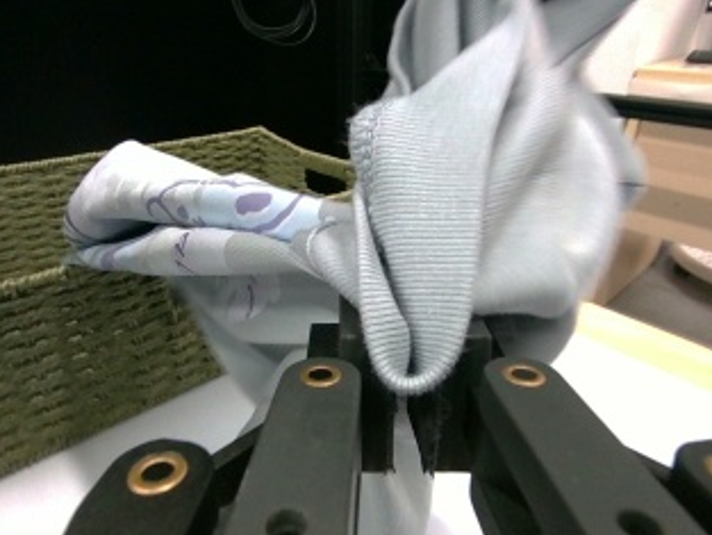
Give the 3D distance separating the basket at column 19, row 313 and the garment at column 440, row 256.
roughly 10.7 inches
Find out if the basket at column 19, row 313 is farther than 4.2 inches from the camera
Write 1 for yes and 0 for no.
1
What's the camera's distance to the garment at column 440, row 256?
roughly 3.2 inches
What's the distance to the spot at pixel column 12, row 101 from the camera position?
roughly 37.6 inches
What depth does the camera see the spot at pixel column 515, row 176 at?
roughly 3.5 inches
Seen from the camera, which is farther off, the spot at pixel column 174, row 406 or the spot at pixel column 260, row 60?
the spot at pixel column 260, row 60
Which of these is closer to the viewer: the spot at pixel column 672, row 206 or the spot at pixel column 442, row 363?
the spot at pixel column 442, row 363
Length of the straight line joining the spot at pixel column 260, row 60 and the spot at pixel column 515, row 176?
roughly 56.1 inches
